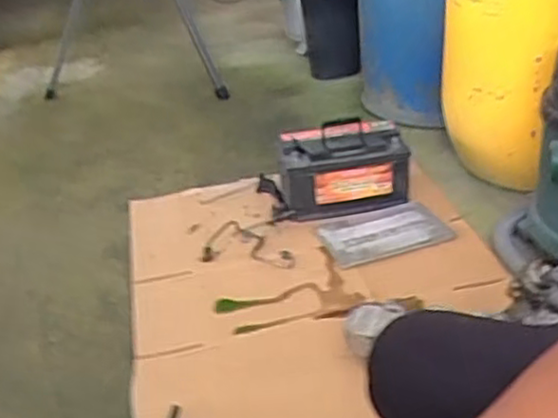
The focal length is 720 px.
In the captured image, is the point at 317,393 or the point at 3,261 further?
the point at 3,261

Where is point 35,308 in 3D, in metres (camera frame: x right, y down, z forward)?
(-0.522, 0.214, 1.552)

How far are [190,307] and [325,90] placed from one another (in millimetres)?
1323

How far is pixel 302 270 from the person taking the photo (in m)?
1.557

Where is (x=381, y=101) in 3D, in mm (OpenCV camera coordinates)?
(318, -334, 2231)

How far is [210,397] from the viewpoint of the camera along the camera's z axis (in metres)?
1.248

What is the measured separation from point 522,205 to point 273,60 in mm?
1402

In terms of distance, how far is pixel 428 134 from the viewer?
2107 mm

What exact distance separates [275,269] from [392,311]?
1.200 ft

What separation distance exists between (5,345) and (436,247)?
3.045 feet

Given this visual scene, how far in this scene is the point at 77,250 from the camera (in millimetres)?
1733

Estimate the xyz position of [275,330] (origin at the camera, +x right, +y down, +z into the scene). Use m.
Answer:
(-0.006, 0.238, 1.406)

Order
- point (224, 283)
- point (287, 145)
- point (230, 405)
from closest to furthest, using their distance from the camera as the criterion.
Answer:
1. point (230, 405)
2. point (224, 283)
3. point (287, 145)

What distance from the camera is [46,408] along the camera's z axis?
1.293m

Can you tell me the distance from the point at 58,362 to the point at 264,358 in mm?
400

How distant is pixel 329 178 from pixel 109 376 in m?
0.688

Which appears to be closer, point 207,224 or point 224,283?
point 224,283

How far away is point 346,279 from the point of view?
1515mm

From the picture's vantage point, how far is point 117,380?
1349mm

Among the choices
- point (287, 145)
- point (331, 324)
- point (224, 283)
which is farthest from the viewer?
point (287, 145)

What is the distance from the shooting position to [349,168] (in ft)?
5.580

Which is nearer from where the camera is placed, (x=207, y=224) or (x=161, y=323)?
(x=161, y=323)

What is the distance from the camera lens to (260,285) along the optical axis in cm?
153.7
